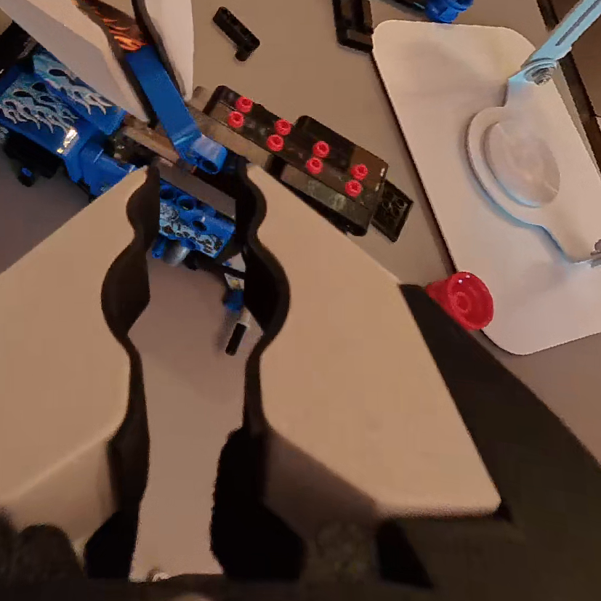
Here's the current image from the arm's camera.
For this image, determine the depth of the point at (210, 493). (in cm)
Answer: 24.9
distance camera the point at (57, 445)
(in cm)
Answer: 6.7
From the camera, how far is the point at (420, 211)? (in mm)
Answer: 359
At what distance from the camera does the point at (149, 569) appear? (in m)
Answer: 0.229
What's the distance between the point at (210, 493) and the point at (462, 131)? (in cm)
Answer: 27.7
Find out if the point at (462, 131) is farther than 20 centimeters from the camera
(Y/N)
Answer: Y
